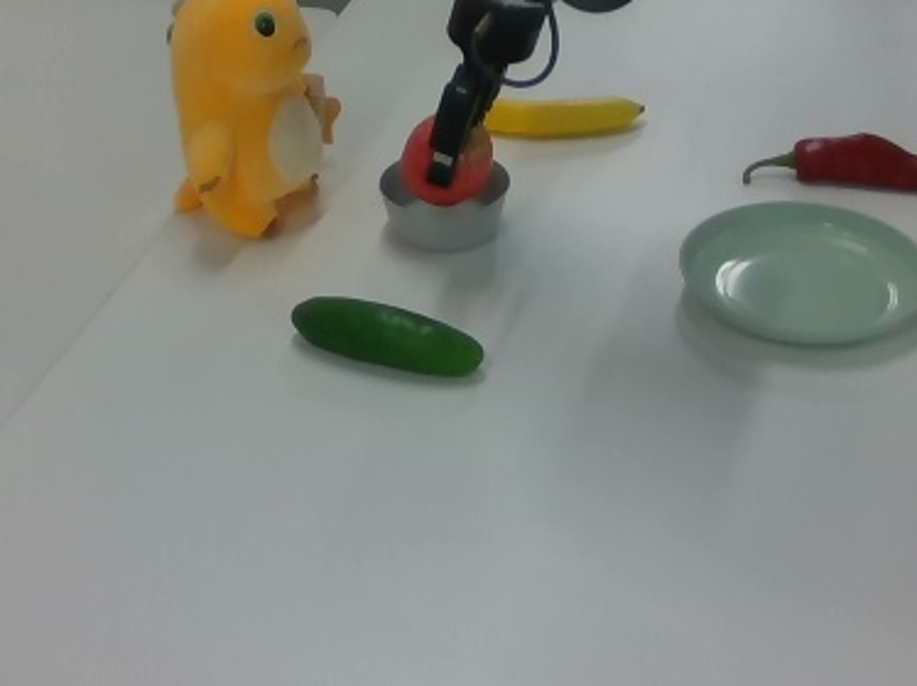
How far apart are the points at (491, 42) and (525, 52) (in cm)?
3.4
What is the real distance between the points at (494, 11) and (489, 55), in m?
0.036
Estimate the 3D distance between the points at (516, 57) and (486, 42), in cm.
2.9
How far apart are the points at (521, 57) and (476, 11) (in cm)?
5.5
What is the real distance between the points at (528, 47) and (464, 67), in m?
0.053
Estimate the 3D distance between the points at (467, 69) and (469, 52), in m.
0.015
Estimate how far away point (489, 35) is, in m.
1.194
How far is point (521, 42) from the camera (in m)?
1.201
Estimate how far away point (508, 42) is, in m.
1.197
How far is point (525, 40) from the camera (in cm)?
120.1
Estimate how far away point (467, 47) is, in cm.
120.8
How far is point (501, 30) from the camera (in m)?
1.189
